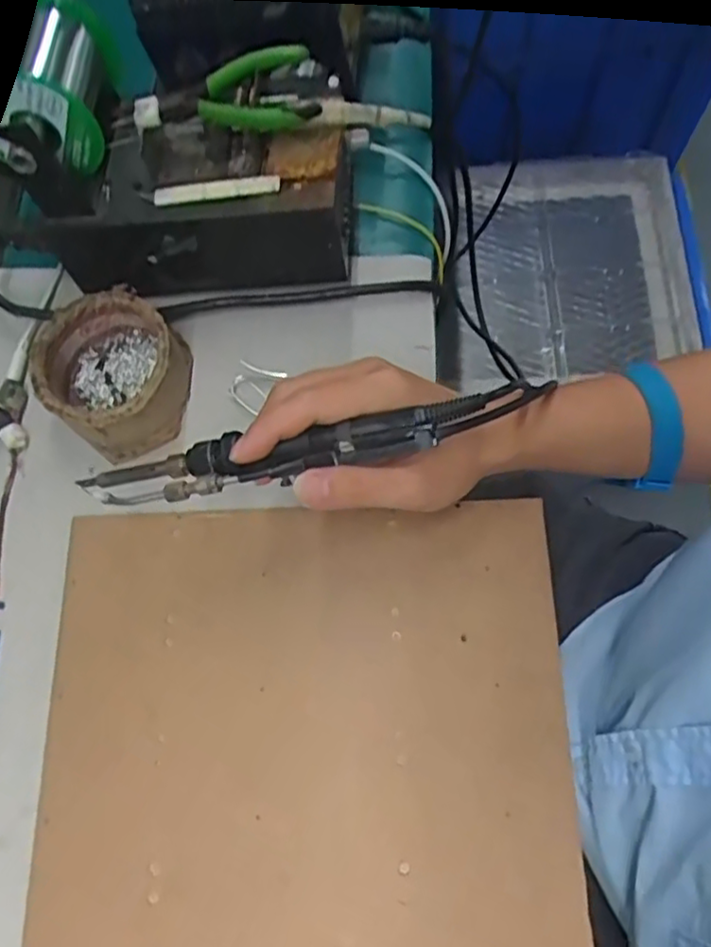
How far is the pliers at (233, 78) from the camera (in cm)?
38.5
